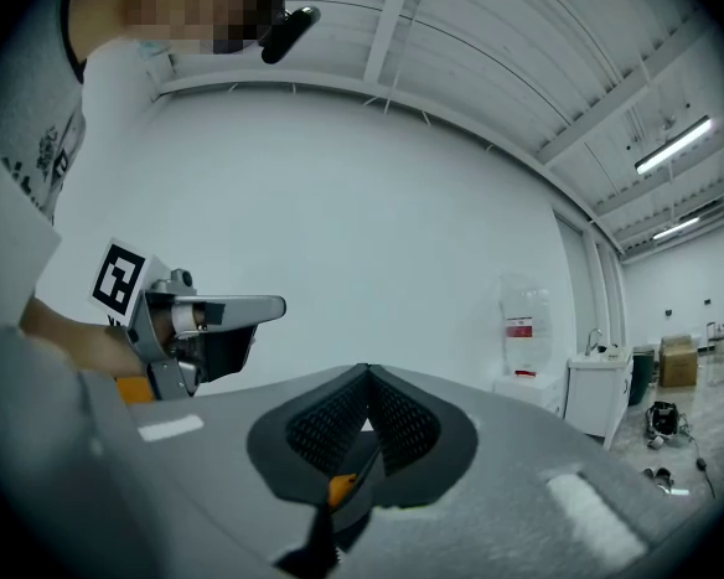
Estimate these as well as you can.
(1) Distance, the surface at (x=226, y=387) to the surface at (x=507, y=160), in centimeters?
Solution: approx. 273.3 cm
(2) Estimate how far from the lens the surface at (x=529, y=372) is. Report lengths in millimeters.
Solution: approx. 689 mm
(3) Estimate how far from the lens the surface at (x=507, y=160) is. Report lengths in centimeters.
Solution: approx. 134.6 cm
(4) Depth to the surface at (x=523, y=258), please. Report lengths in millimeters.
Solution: approx. 1078 mm
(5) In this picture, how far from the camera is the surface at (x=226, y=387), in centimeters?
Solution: approx. 61.5 cm
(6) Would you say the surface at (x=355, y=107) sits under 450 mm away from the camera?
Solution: no
